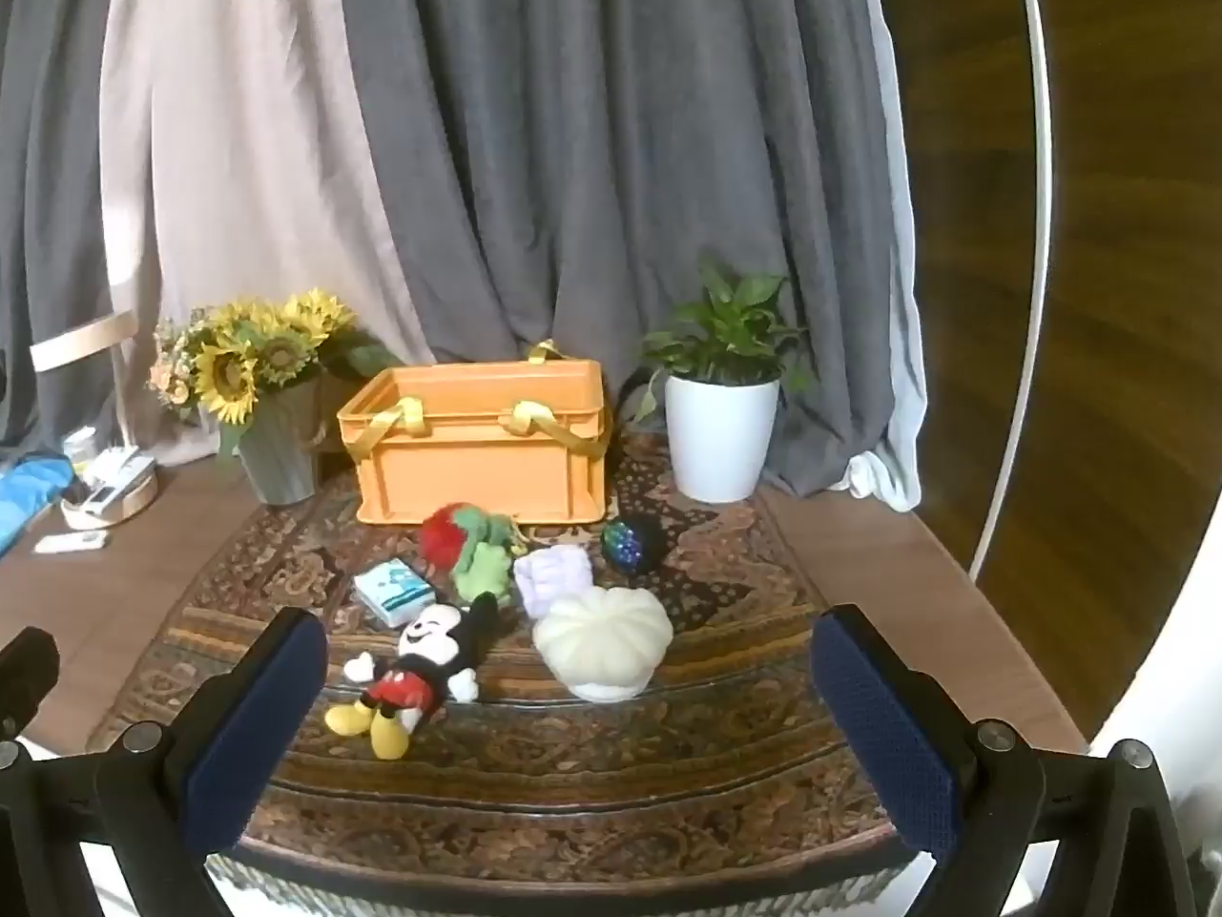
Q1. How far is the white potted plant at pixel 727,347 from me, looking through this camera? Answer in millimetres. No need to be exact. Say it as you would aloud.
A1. Six hundred fifteen millimetres

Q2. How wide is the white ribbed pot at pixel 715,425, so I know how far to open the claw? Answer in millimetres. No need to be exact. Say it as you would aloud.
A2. One hundred nineteen millimetres

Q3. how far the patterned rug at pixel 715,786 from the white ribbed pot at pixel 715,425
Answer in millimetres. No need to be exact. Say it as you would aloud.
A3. Four hundred millimetres

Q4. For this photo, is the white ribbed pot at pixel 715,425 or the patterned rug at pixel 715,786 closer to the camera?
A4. The patterned rug

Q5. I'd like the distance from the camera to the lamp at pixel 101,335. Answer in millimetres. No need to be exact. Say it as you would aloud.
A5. Five hundred ninety-three millimetres

